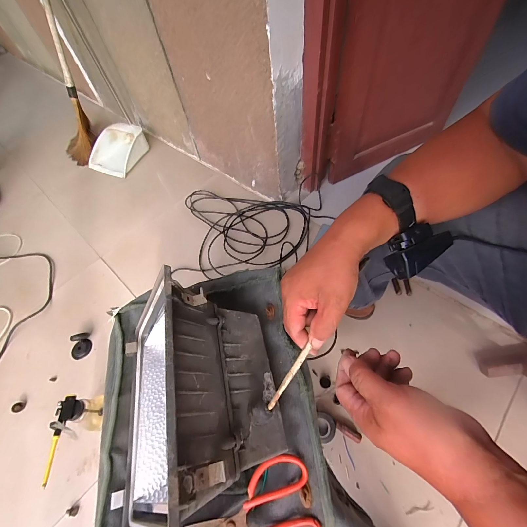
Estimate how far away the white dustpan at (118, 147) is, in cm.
129.9
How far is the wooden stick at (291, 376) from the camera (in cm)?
29.7
